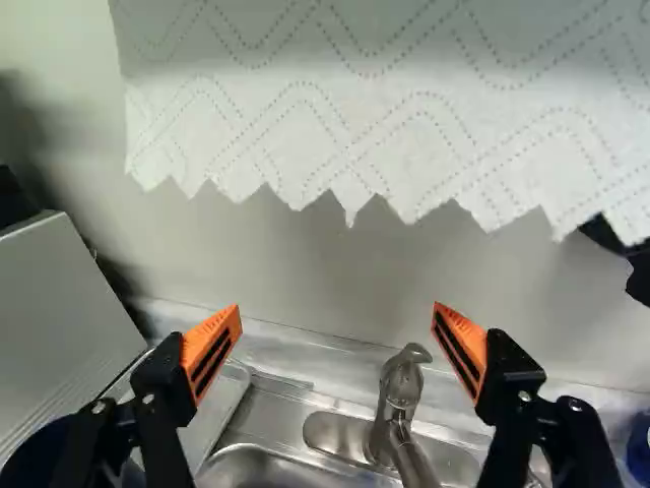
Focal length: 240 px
Prompt: What is the depth value of the spot at (x=551, y=255) (centimeters)?
Response: 27

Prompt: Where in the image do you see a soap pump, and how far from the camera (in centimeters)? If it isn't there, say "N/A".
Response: N/A

Prompt: Find a faucet and give the pixel. If it isn't there, say "N/A".
Response: (x=400, y=392)

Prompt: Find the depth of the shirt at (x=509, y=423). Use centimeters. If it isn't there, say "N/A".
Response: N/A

Prompt: Quick one: depth of the spot at (x=454, y=237) (centimeters)?
Response: 28

